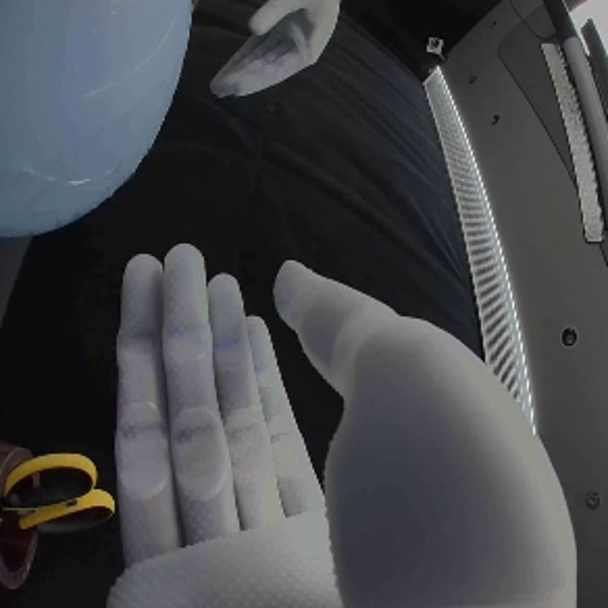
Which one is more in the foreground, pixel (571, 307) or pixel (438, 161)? pixel (571, 307)
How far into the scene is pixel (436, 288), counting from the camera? 1.243 meters
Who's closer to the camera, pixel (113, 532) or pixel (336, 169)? pixel (113, 532)
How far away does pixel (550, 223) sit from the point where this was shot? 1.146 meters
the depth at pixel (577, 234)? 0.992 meters
